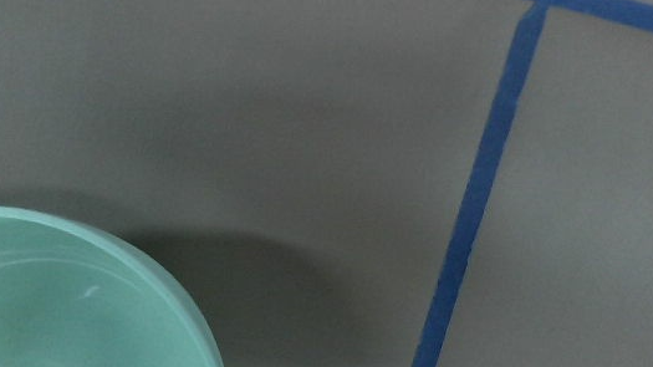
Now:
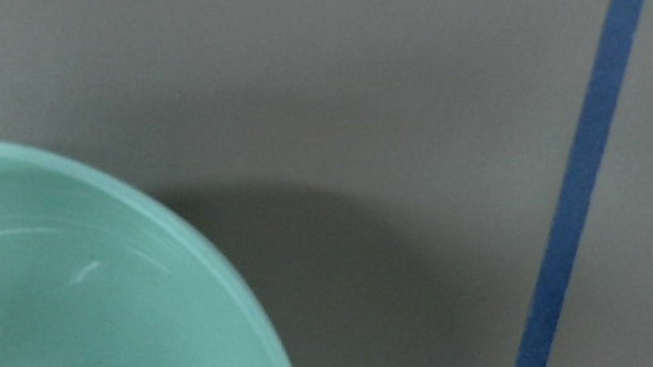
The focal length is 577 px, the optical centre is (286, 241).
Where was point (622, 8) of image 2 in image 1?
[501, 113]
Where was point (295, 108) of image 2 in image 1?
[250, 171]
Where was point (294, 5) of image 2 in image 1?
[254, 93]
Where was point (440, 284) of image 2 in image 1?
[354, 312]
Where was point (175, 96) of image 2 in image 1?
[159, 155]
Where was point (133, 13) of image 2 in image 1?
[131, 90]
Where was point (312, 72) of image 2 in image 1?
[265, 145]
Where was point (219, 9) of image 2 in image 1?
[197, 92]
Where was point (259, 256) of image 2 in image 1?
[217, 282]
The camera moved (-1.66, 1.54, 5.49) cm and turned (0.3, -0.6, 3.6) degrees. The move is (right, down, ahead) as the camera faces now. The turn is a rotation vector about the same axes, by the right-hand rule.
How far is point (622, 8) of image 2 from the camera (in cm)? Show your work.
Match in image 1: (501, 113)
Lens distortion: small
Corrected for the turn = (501, 113) rotated by (-0.3, 0.6, -3.6) degrees = (499, 102)
Shift in x = 499 - 622 = -123 px
Pixels from centre = 499 - 286 = 213 px
Depth = (focal length * move right - pixels from centre * move ahead) / shift = (577 * (-1.66) - 213 * 5.49) / (-123) = (-957.82 - 1169.37) / (-123) = -2127.19 / (-123) = 17.3 cm
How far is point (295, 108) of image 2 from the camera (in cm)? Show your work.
Match in image 1: (250, 171)
Lens distortion: small
Corrected for the turn = (250, 171) rotated by (-0.3, 0.6, -3.6) degrees = (252, 176)
Shift in y = 176 - 108 = 68 px
Pixels from centre = 176 - 241 = -65 px
Depth = (focal length * move down - pixels from centre * move ahead) / shift = (577 * 1.54 - (-65) * 5.49) / 68 = (888.58 - (-356.85)) / 68 = 1245.43 / 68 = 18.3 cm
